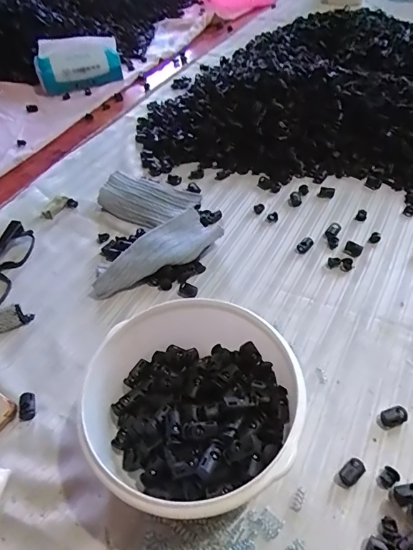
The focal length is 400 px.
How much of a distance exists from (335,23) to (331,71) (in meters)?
0.337

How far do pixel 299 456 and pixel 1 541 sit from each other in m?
0.238

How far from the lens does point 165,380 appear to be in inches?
13.88

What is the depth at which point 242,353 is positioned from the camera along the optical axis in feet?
1.164

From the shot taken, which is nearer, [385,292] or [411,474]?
[411,474]

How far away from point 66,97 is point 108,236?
18.63 inches

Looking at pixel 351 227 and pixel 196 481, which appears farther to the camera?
pixel 351 227

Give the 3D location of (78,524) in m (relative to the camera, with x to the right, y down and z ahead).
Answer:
(-0.097, 0.190, 0.309)

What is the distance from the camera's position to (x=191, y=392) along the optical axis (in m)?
0.334

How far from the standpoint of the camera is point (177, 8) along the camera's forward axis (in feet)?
3.828

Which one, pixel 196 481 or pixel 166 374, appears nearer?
pixel 196 481

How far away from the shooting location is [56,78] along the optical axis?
839 mm

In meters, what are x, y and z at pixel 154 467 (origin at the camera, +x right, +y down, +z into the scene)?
(-0.039, 0.147, 0.308)

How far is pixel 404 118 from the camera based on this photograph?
567 millimetres

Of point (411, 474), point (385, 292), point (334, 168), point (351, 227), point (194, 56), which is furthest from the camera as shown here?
point (194, 56)

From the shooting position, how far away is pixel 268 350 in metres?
0.345

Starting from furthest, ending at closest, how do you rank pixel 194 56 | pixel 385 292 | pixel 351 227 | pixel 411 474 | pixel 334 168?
pixel 194 56 > pixel 334 168 > pixel 351 227 > pixel 385 292 > pixel 411 474

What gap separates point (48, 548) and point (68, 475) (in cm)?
5.2

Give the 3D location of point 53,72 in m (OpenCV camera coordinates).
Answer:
(-0.318, -0.421, 0.841)

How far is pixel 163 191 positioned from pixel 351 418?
0.364 metres

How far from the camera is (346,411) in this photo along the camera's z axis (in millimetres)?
354

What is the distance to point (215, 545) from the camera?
29.2cm

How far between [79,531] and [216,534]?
0.103 metres
